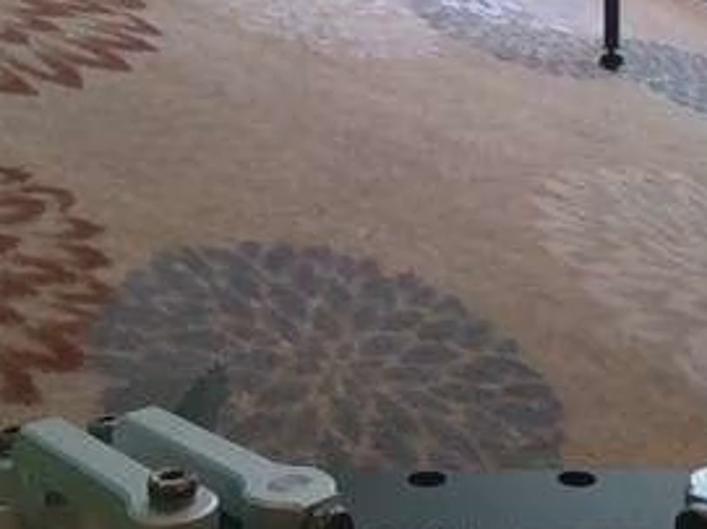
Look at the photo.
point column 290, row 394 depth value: 51.2 cm
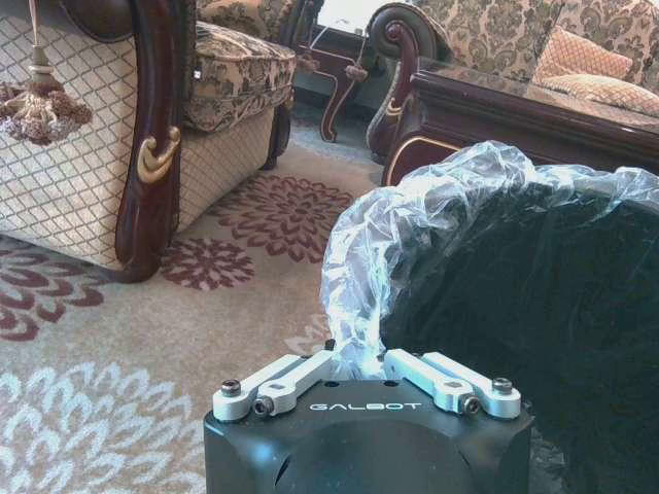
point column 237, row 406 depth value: 13.2 cm
